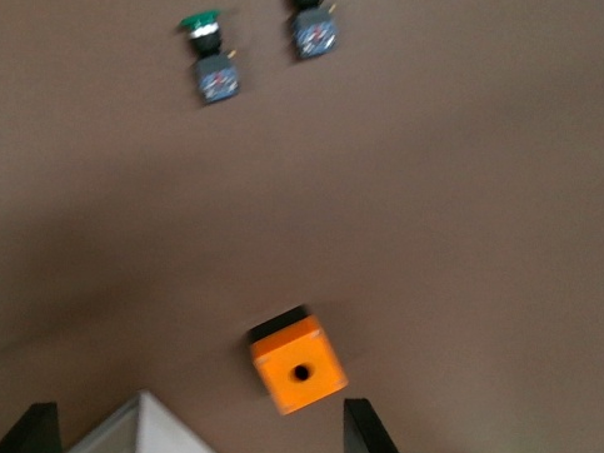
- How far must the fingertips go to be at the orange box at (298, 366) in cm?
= 36.8
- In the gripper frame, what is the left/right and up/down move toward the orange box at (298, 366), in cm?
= 8.2 to the right, 12.2 down
